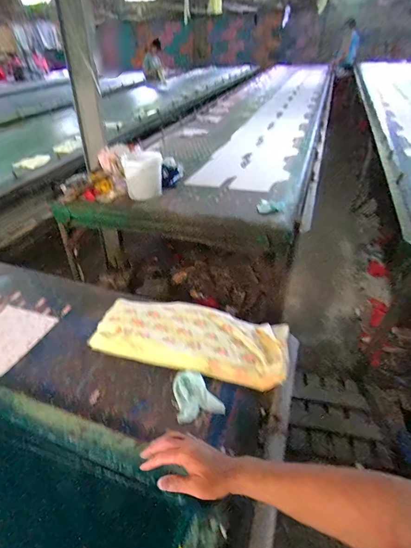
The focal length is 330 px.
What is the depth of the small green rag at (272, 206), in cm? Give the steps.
Edge pixels: (256, 206), (285, 206)
Physical size ≈ 12.9 cm
Apparent size = 285 - 256 = 29 px
Distance = focal length * physical size / apparent size = 330 * 12.9 / 29 = 146.8 cm
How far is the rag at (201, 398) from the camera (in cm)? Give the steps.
Edge pixels: (188, 371), (188, 424)
Physical size ≈ 12.9 cm
Apparent size = 424 - 371 = 53 px
Distance = focal length * physical size / apparent size = 330 * 12.9 / 53 = 80.3 cm
